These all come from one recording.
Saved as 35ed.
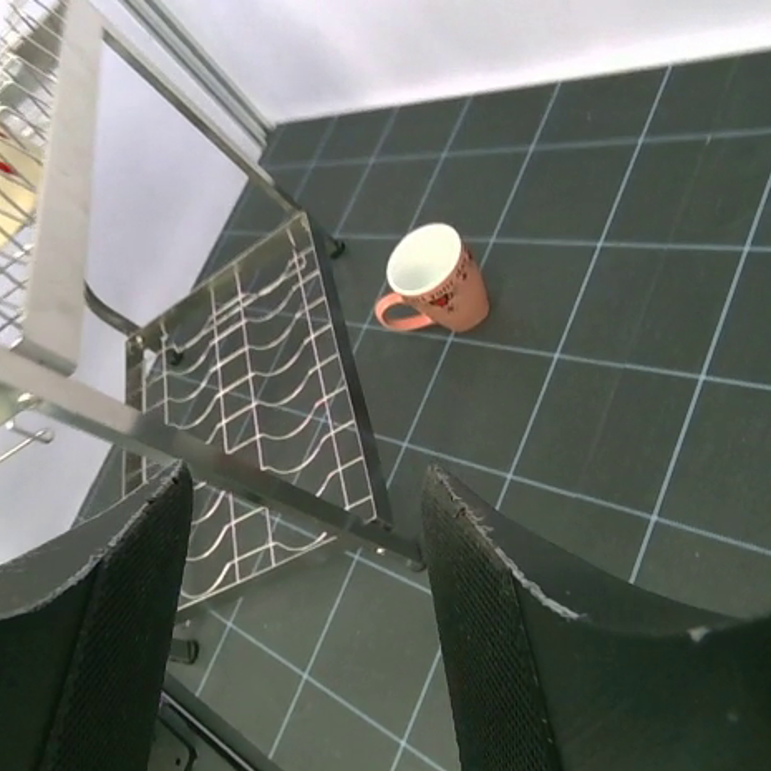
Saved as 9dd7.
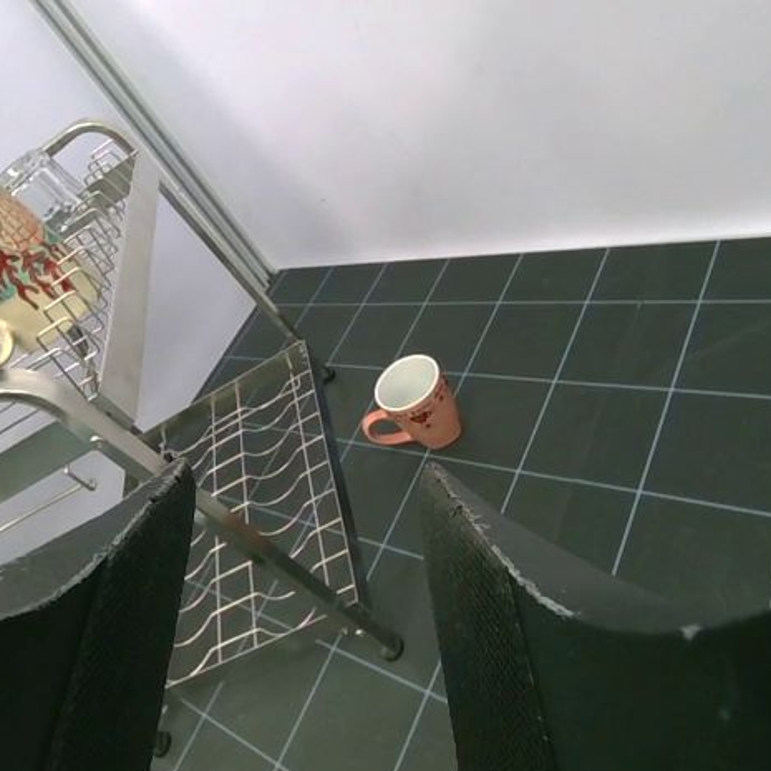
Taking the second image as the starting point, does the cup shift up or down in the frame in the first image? up
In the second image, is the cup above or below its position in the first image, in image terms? below
